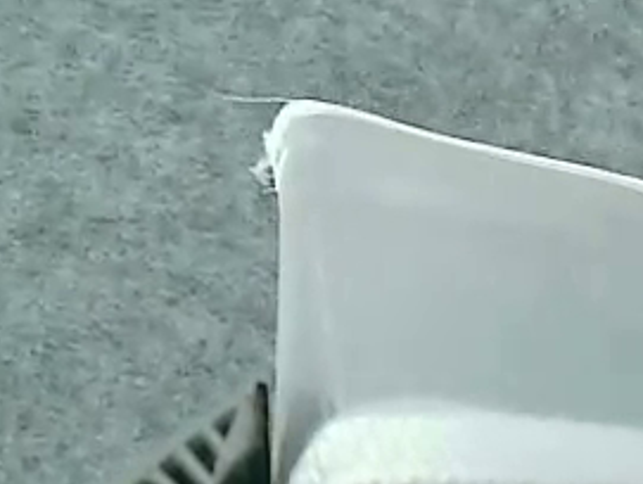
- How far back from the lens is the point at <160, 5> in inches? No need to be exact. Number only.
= 14
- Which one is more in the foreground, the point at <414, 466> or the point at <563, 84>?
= point at <414, 466>
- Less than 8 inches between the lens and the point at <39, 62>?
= no
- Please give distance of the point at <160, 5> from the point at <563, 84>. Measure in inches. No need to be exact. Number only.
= 5
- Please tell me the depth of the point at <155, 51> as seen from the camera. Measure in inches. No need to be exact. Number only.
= 14
